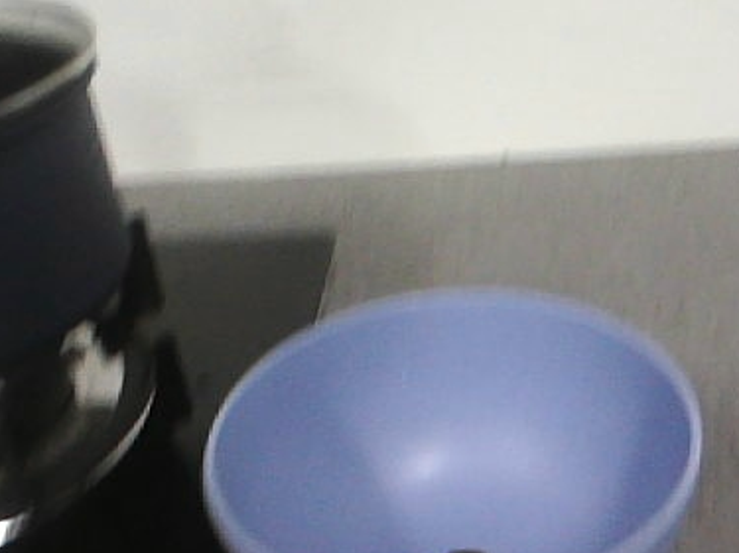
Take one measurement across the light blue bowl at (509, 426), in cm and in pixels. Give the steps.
Physical size ≈ 14.2 cm
Edge pixels: (203, 473), (696, 477)
Size in the image = √((696 − 203)² + (477 − 473)²) = 493 px
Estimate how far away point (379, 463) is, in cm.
36.9
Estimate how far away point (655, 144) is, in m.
0.635
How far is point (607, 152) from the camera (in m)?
0.634
